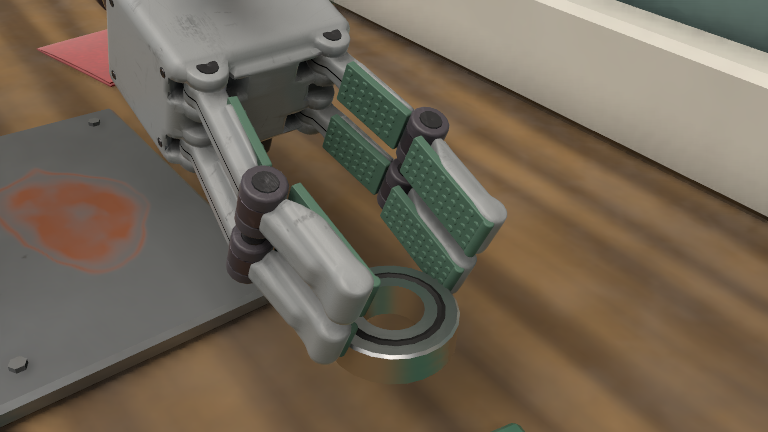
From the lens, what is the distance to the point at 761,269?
1.376ft

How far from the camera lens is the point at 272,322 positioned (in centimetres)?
36.3

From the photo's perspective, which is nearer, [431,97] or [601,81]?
[601,81]

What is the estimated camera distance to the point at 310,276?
8.95 inches

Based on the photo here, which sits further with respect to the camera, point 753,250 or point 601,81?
point 601,81

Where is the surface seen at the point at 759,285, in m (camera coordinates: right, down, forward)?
(0.216, 0.040, 0.407)

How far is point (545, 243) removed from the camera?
0.430 meters

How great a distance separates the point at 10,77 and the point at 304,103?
389 millimetres

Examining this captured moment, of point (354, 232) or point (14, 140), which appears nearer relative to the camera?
point (354, 232)

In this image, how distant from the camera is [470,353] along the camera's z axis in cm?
35.2

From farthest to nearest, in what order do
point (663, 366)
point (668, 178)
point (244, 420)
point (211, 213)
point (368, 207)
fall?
point (668, 178) → point (368, 207) → point (211, 213) → point (663, 366) → point (244, 420)

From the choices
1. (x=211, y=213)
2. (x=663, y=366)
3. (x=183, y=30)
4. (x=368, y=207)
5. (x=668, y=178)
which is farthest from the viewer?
(x=668, y=178)

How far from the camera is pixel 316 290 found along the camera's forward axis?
0.231m

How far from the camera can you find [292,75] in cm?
28.3

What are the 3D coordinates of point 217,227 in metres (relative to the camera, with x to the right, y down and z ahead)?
(-0.096, 0.007, 0.406)

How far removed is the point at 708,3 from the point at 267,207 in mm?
404

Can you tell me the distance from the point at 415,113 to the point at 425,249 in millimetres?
54

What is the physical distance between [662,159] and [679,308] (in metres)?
0.150

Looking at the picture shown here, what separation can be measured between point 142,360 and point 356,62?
172 mm

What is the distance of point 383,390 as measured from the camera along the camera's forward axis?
330mm

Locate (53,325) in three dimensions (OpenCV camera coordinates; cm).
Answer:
(-15.7, 5.2, 33.7)

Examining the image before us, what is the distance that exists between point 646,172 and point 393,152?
181 millimetres

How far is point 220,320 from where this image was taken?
1.160 ft
